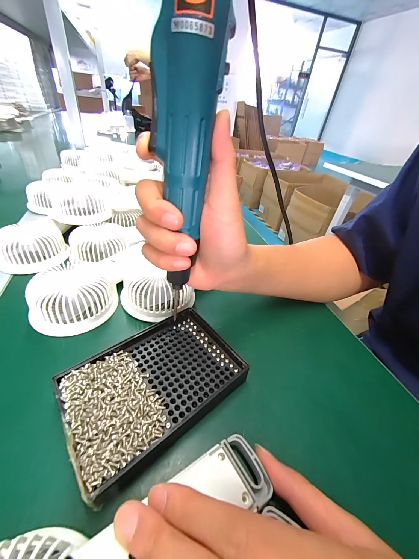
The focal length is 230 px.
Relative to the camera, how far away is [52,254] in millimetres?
309

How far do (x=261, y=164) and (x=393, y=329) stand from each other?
103.74 inches

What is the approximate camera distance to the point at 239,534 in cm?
10.1

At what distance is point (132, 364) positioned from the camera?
0.198 meters

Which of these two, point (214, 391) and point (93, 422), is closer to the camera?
point (93, 422)

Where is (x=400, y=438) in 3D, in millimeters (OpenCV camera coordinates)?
(150, 125, 186)

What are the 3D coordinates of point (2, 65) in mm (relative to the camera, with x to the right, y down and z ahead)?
(-1387, -1431, 1454)

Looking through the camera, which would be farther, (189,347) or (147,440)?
(189,347)

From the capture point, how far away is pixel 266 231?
263.7 cm

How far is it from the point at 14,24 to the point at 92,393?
1.985m

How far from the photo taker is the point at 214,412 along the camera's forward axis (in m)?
0.191

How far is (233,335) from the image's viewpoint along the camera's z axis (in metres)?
0.259

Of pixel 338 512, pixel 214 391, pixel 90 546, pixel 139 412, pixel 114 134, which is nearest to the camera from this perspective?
pixel 90 546

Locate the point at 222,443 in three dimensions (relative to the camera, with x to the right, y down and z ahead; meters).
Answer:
(0.009, 0.114, 0.159)

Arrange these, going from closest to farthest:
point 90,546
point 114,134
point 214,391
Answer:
point 90,546, point 214,391, point 114,134

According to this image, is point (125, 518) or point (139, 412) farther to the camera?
point (139, 412)

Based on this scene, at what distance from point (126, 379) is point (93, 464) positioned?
57 mm

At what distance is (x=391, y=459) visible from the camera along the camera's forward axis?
170mm

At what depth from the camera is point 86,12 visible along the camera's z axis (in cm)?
159.5

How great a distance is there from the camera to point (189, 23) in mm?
118

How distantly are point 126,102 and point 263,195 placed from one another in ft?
5.157

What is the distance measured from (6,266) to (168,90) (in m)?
0.298

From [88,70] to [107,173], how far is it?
228.4cm
